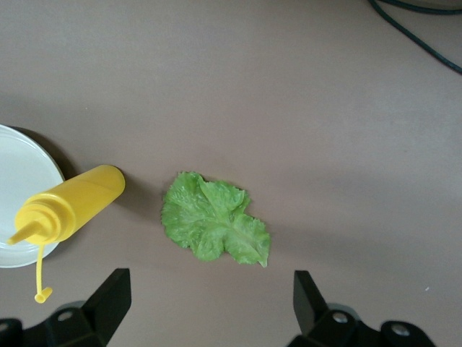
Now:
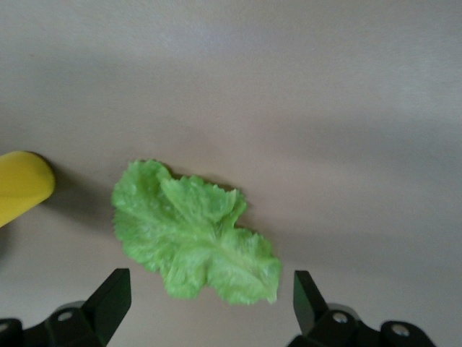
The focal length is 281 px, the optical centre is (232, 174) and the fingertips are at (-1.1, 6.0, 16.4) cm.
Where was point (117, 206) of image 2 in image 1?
[170, 199]
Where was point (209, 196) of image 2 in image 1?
[230, 192]
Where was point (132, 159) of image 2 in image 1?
[180, 171]
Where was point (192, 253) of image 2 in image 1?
[216, 230]
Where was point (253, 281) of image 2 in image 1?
[253, 251]
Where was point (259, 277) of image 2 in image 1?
[256, 249]
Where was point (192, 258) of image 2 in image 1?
[216, 233]
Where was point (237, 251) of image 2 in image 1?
[243, 231]
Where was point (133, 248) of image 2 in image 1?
[175, 230]
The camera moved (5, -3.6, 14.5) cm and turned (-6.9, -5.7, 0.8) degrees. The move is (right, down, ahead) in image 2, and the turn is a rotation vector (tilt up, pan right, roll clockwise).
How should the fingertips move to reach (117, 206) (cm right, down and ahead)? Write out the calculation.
Match in image 1: (170, 199)
Lens distortion: small
Without the rotation = (170, 199) rotated by (6.9, 5.7, -0.8) degrees = (199, 166)
Disparity in x = 199 − 117 = 82 px
Pixels from centre = 199 − 232 = -33 px
Depth = (focal length × move right − pixels from centre × move ahead) ÷ disparity = (281 × 5 − (-33) × 14.5) ÷ 82 = (1405 − (-478.5)) ÷ 82 = 1883.5 ÷ 82 = 23.0 cm
Right of the camera = (x − centre x) × depth ÷ focal length = (117 − 232) × 23.0 ÷ 281 = -9.4 cm
Down from the camera = (y − centre y) × depth ÷ focal length = (206 − 174) × 23.0 ÷ 281 = 2.6 cm
Offset = (right, down, depth) − fingertips = (-9.4, 2.6, 23.0) − (-1.1, 6.0, 16.4) = (-8.3, -3.4, 6.6) cm
Between the fingers? no
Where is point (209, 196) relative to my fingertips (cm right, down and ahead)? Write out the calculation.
Match in image 1: (230, 192)
Lens distortion: small
Without the rotation = (230, 192) rotated by (6.9, 5.7, -0.8) degrees = (258, 158)
Disparity in x = 258 − 209 = 49 px
Pixels from centre = 258 − 232 = 26 px
Depth = (focal length × move right − pixels from centre × move ahead) ÷ disparity = (281 × 5 − 26 × 14.5) ÷ 49 = (1405 − 377) ÷ 49 = 1028 ÷ 49 = 21.0 cm
Right of the camera = (x − centre x) × depth ÷ focal length = (209 − 232) × 21.0 ÷ 281 = -1.7 cm
Down from the camera = (y − centre y) × depth ÷ focal length = (196 − 174) × 21.0 ÷ 281 = 1.6 cm
Offset = (right, down, depth) − fingertips = (-1.7, 1.6, 21.0) − (-1.1, 6.0, 16.4) = (-0.6, -4.4, 4.6) cm
Between the fingers? no
